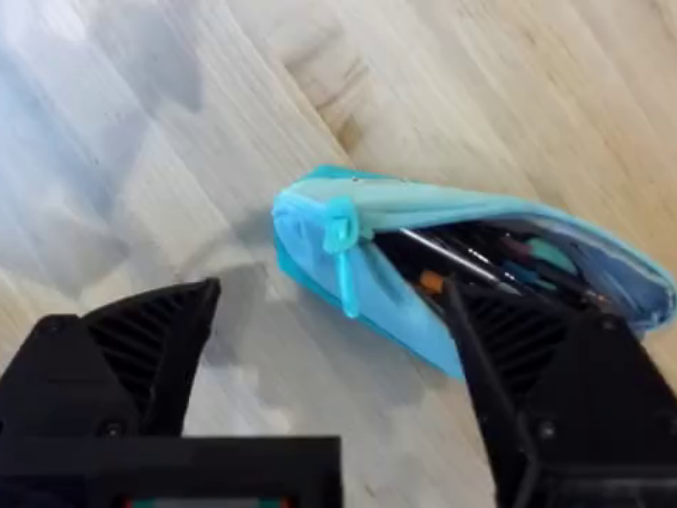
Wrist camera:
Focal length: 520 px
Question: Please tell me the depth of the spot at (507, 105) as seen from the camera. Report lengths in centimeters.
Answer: Around 35.1 centimeters.

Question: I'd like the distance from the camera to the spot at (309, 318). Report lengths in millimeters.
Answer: 349 millimeters or so.

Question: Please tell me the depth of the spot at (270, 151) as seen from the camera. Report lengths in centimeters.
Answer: Roughly 34.3 centimeters.

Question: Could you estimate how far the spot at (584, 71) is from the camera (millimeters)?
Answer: Roughly 353 millimeters from the viewpoint.

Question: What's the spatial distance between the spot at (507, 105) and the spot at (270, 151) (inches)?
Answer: About 6.4 inches apart.

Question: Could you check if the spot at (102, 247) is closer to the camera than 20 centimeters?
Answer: no

